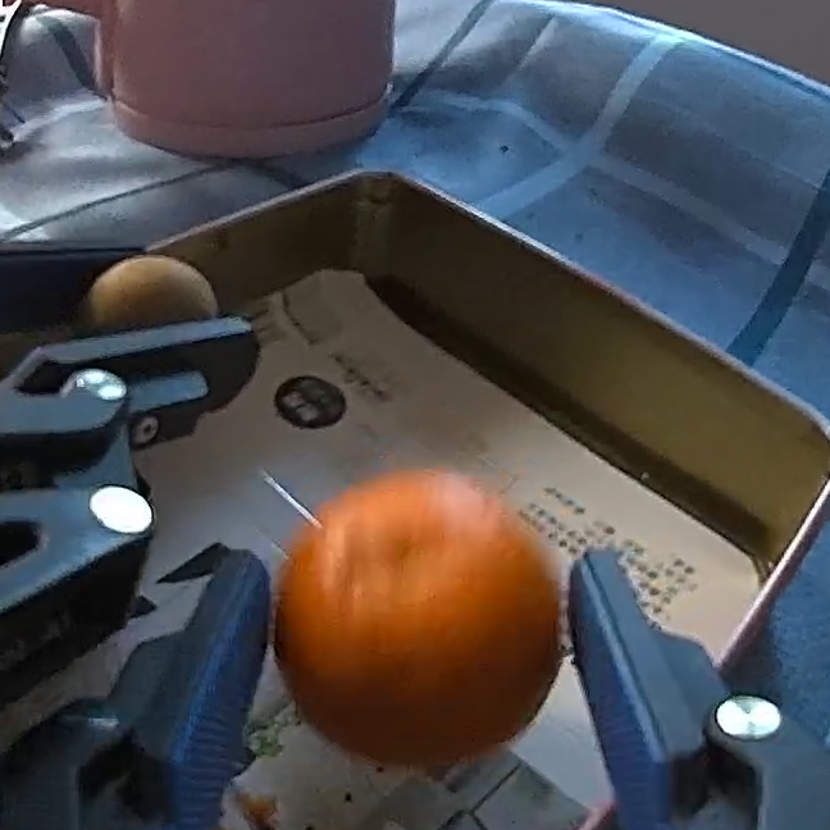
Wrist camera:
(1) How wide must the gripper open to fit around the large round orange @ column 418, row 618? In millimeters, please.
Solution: Around 39 mm.
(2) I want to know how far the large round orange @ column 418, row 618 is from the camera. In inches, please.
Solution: Around 3.8 in.
